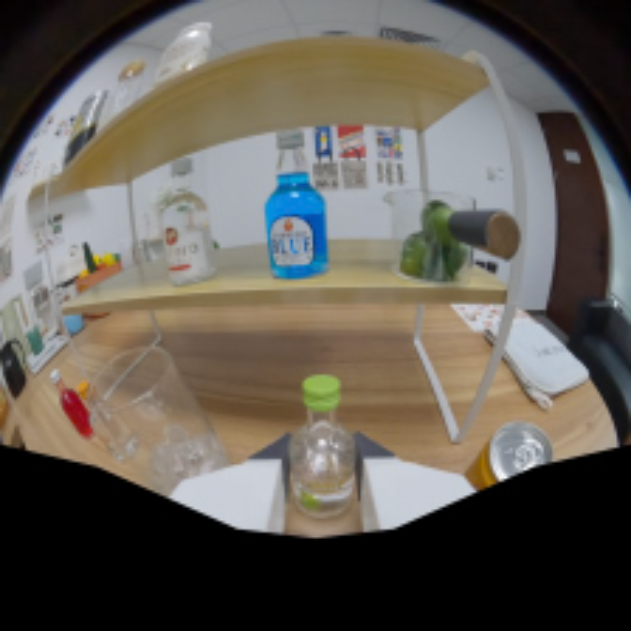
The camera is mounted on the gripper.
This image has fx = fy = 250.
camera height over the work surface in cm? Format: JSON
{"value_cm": 20.3}
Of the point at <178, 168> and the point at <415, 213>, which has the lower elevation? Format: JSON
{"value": "point at <415, 213>"}
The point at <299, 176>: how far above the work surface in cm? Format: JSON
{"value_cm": 22.4}
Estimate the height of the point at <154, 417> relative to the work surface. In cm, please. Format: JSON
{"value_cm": 12.5}
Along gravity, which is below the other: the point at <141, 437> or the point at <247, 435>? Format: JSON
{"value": "point at <247, 435>"}
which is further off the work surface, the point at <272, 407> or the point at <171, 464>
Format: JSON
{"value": "point at <171, 464>"}
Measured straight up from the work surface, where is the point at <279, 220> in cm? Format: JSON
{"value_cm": 19.7}
